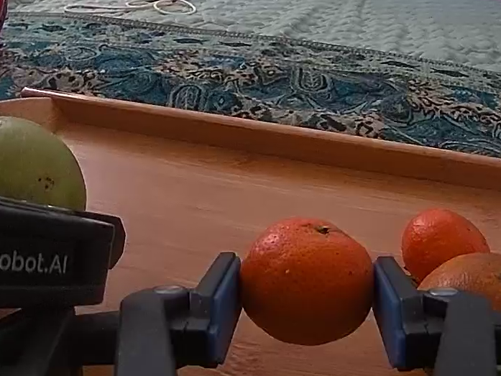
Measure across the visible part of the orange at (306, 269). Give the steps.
Physical span ≈ 3.3 cm
Opposite edges: (306, 218), (306, 344)
Span in pixels = 344 - 218 = 126 px
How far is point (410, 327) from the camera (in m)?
0.097
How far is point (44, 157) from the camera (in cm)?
15.9
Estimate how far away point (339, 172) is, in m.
0.303
